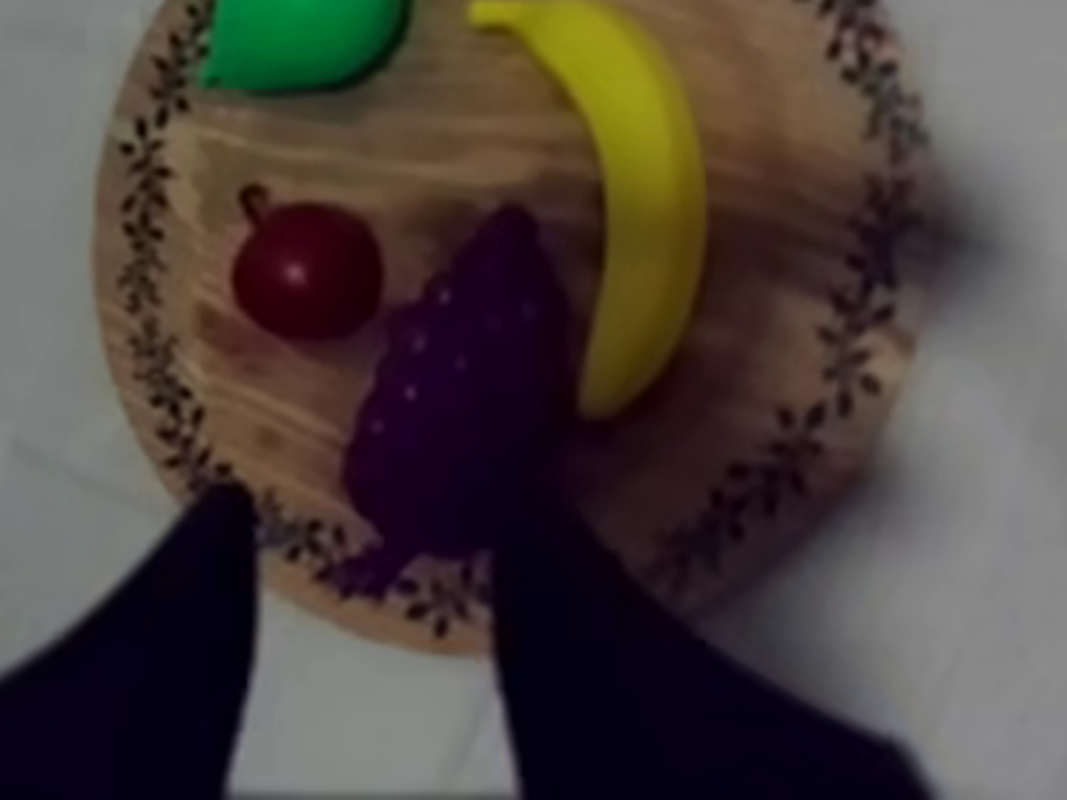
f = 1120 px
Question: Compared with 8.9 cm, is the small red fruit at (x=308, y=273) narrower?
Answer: yes

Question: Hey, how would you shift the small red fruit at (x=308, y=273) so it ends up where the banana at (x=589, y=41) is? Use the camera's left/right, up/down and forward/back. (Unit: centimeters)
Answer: 8.9 cm to the right, 7.3 cm up and 1.6 cm back

